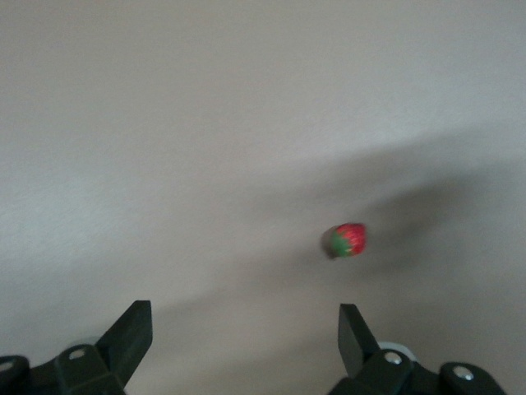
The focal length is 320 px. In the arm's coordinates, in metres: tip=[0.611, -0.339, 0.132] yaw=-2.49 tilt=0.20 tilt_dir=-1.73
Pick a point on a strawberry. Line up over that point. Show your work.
Strawberry: at (348, 239)
Where the gripper would land: (233, 276)
Offset right in the image ≈ 0.106 m
Offset up in the image ≈ 0.031 m
Image right, in the arm's axes = (cos(yaw), sin(yaw)) = (cos(-2.49), sin(-2.49)) = (-0.795, -0.606)
Image up, in the arm's axes = (-sin(yaw), cos(yaw)) = (0.606, -0.795)
Move = offset right × image right + offset up × image up = 0.106 × (-0.795, -0.606) + 0.031 × (0.606, -0.795) = (-0.065, -0.089) m
Goal = tip + move = (0.611, -0.339) + (-0.065, -0.089) = (0.546, -0.428) m
Distance to move = √((-0.065)² + (-0.089)²) = 0.110 m
Lined up before the move (within 0.02 m)? 0.110 ≥ 0.02, so no
